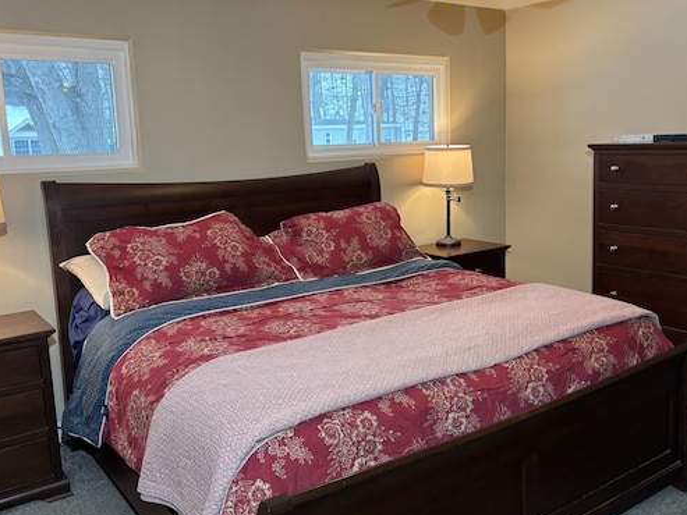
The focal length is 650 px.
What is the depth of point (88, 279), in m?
2.963
